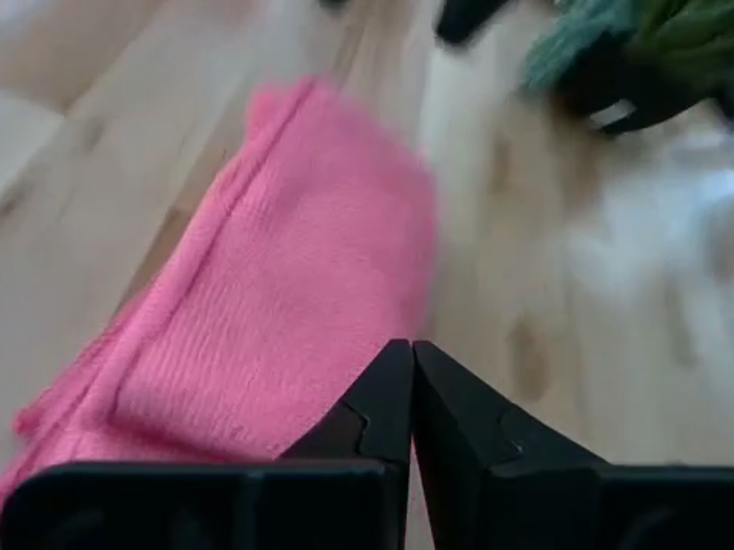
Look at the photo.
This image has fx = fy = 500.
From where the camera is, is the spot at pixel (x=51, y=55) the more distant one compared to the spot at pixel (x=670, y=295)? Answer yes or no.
No.
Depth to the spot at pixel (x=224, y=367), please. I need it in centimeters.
About 14.5 centimeters.
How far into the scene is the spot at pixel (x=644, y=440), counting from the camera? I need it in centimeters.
About 21.3 centimeters.
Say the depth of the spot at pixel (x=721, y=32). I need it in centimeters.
About 26.7 centimeters.
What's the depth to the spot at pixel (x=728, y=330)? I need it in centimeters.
About 29.1 centimeters.
